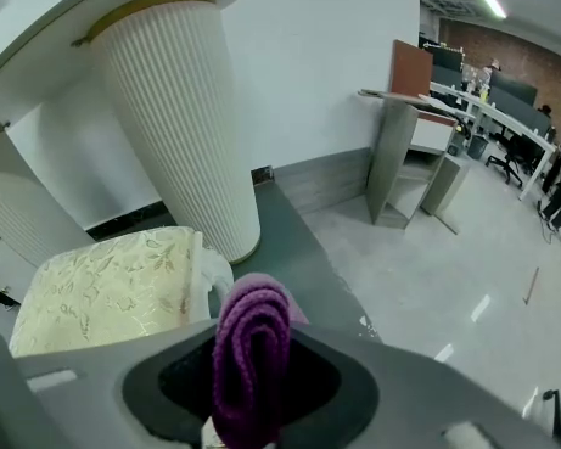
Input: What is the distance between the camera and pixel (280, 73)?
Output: 64.8 centimetres or so.
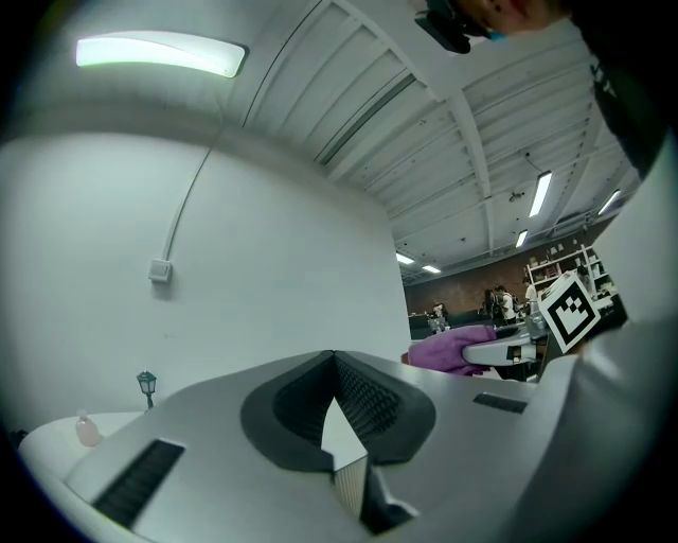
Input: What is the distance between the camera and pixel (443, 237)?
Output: 309.6 centimetres or so.
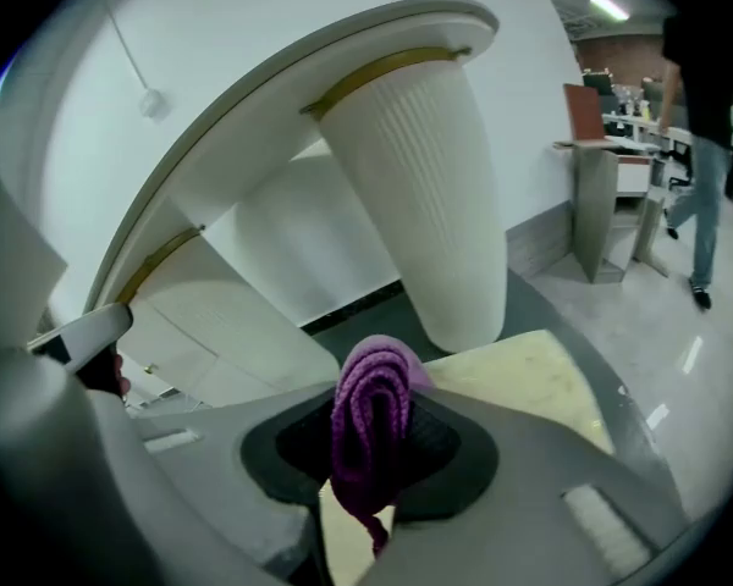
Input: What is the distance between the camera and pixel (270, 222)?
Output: 62.6 centimetres or so.
